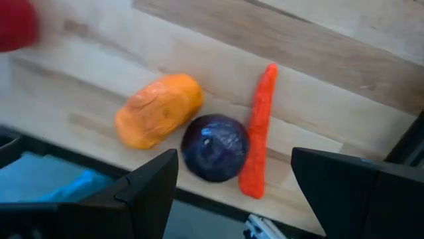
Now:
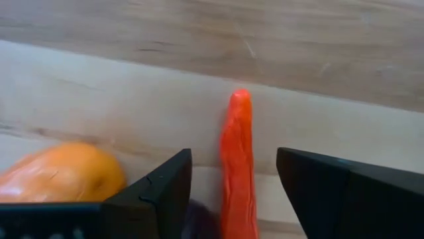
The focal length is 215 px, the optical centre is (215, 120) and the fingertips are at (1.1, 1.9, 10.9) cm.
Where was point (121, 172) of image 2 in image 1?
[200, 100]
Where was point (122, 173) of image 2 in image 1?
[200, 101]
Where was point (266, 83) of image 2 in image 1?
[287, 65]
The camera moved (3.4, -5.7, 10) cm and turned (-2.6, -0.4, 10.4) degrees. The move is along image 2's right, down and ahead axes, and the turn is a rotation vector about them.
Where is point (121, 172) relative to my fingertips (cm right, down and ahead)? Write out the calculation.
In image 1: (200, 100)
Lens distortion: small
Corrected for the turn = (200, 100) rotated by (2.6, 0.4, -10.4) degrees = (197, 93)
Shift in y = 93 − 172 = -79 px
Pixels from centre = 93 − 120 = -27 px
Depth = (focal length × move down − pixels from centre × move ahead) ÷ shift = (215 × (-5.7) − (-27) × 10) ÷ (-79) = (-1225.5 − (-270)) ÷ (-79) = -955.5 ÷ (-79) = 12.1 cm
Right of the camera = (x − centre x) × depth ÷ focal length = (121 − 215) × 12.1 ÷ 215 = -5.3 cm
Down from the camera = (y − centre y) × depth ÷ focal length = (172 − 120) × 12.1 ÷ 215 = 2.9 cm
From the fingertips = (right, down, depth) − fingertips = (-5.3, 2.9, 12.1) − (1.1, 1.9, 10.9) = (-6.4, 1.0, 1.2) cm
Between the fingers? no
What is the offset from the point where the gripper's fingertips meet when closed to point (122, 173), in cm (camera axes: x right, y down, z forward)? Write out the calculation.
In image 1: (200, 101)
Lens distortion: small
Corrected for the turn = (200, 101) rotated by (2.6, 0.4, -10.4) degrees = (197, 94)
Shift in y = 94 − 173 = -79 px
Pixels from centre = 94 − 120 = -26 px
Depth = (focal length × move down − pixels from centre × move ahead) ÷ shift = (215 × (-5.7) − (-26) × 10) ÷ (-79) = (-1225.5 − (-260)) ÷ (-79) = -965.5 ÷ (-79) = 12.2 cm
Right of the camera = (x − centre x) × depth ÷ focal length = (122 − 215) × 12.2 ÷ 215 = -5.3 cm
Down from the camera = (y − centre y) × depth ÷ focal length = (173 − 120) × 12.2 ÷ 215 = 3.0 cm
From the fingertips = (right, down, depth) − fingertips = (-5.3, 3.0, 12.2) − (1.1, 1.9, 10.9) = (-6.4, 1.1, 1.3) cm
Between the fingers? no
